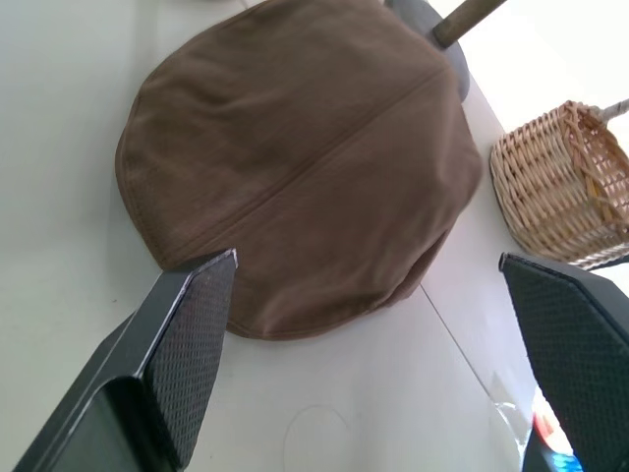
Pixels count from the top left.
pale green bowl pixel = not in view
